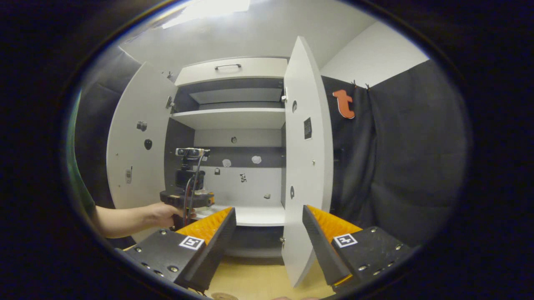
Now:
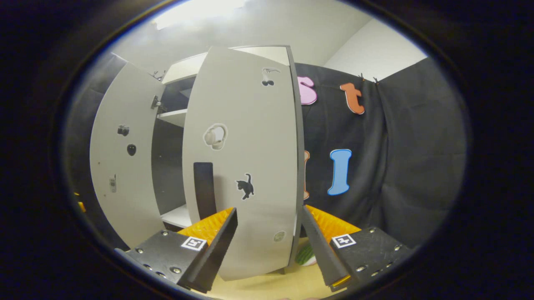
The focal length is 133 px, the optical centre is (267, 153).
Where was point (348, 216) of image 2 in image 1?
[340, 213]
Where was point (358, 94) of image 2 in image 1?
[350, 100]
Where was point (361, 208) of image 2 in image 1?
[351, 206]
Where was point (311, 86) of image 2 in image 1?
hidden
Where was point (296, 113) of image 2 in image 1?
moved
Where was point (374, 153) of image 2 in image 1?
[362, 154]
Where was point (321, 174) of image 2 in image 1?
hidden
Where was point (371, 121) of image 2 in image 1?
[361, 124]
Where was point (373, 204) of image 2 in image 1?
[363, 201]
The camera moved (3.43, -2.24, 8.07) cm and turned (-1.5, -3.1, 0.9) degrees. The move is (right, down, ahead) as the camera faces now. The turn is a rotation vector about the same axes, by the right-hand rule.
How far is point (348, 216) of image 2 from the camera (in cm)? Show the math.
In image 1: (340, 213)
Lens distortion: too large to triangulate
Estimated depth ≈ 70.7 cm
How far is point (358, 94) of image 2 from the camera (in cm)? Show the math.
In image 1: (350, 100)
Lens distortion: too large to triangulate
Estimated depth ≈ 73.3 cm
